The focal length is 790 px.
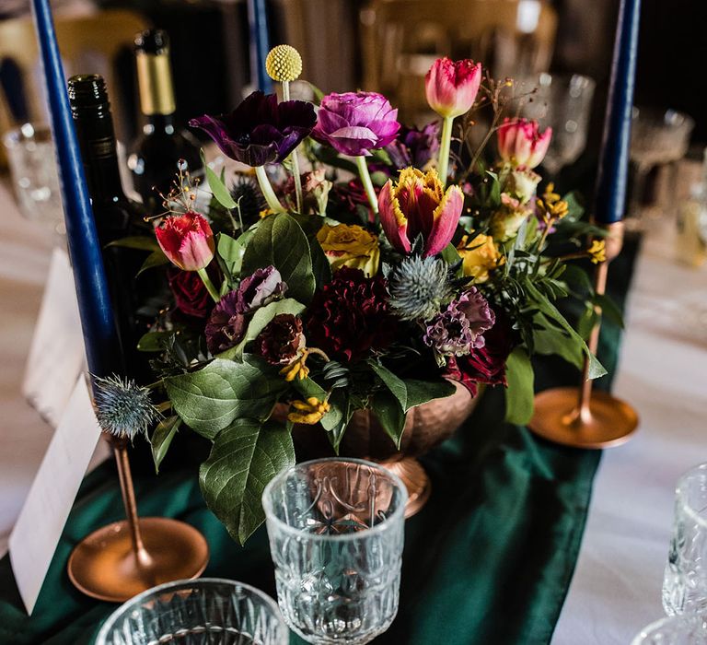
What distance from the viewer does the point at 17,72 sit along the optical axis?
6.66ft

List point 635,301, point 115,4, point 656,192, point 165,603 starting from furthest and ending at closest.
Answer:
1. point 115,4
2. point 656,192
3. point 635,301
4. point 165,603

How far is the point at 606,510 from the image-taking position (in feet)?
2.22

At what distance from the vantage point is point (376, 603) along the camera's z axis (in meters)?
0.49

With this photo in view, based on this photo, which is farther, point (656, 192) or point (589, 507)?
point (656, 192)

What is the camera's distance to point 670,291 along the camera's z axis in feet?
3.34

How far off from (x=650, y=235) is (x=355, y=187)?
70 cm

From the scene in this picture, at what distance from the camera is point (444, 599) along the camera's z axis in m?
0.58

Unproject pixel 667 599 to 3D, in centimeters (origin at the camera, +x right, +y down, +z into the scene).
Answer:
(22, 19, 54)

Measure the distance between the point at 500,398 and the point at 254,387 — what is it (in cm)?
38

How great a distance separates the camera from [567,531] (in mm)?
648

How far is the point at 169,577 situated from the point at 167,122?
1.43 feet

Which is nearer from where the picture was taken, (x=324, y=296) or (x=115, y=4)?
(x=324, y=296)

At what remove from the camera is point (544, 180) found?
1.17 m

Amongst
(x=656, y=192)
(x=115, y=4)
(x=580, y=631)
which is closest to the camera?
(x=580, y=631)

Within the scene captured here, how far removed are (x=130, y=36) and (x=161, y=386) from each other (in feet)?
4.85

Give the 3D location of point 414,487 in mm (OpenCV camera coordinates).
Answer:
(53, 143, 682)

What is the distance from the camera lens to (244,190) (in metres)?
0.63

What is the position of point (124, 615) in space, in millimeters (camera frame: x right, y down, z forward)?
(-133, 171, 460)

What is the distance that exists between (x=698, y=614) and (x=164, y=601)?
31 cm

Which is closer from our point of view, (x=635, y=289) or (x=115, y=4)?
(x=635, y=289)

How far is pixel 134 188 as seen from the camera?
2.74ft

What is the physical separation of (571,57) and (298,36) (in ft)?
2.89
